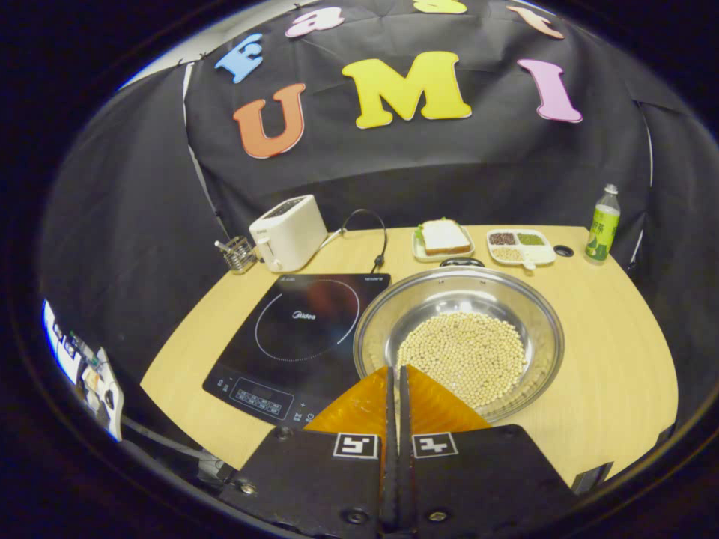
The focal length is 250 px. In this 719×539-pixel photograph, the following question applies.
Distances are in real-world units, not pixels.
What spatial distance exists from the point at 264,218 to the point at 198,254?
52.8cm

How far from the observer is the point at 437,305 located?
37.0cm

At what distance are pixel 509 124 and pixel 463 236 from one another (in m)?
0.444

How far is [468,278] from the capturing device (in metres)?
0.352

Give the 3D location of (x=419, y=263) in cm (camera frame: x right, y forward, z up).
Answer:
(13.6, 54.1, 1.5)

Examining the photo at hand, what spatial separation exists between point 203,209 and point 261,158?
32.6 cm

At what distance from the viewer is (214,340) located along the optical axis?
0.460 meters

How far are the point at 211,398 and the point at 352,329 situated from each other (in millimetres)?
327

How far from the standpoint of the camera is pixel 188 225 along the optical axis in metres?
0.813

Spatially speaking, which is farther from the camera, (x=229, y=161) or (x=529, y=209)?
(x=229, y=161)

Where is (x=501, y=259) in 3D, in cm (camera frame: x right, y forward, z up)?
(30.8, 46.3, 2.7)

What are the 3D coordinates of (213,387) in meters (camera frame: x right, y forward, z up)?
(-0.251, 0.299, -0.213)

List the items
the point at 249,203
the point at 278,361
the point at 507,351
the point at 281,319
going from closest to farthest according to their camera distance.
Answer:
the point at 507,351
the point at 278,361
the point at 281,319
the point at 249,203

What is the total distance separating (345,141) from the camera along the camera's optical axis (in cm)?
67.8

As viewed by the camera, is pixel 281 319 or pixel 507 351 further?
pixel 281 319

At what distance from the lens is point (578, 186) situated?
508 millimetres

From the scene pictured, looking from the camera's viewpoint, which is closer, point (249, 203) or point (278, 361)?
point (278, 361)

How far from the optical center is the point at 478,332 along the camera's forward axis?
1.052 ft

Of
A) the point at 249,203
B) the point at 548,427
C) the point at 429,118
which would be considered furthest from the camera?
the point at 249,203

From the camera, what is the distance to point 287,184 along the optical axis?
2.632ft

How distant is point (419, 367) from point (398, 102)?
0.772 metres

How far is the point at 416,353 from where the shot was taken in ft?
1.061

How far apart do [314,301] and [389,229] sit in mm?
396
